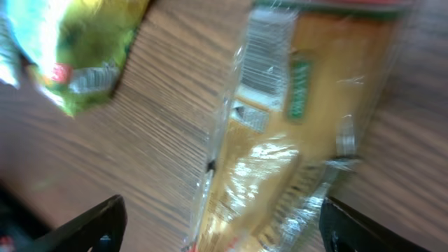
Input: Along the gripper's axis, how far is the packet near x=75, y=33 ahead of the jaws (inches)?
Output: 3.9 in
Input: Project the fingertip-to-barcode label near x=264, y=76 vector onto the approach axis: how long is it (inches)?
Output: 1.4 in
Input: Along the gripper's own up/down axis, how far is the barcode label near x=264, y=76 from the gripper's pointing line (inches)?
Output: Up 1.9 in
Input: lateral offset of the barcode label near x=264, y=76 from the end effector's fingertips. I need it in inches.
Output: Right 0.8 in
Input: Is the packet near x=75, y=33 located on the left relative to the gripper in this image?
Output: Yes
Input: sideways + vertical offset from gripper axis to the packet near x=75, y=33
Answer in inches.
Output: Left 4.1 in / up 2.5 in
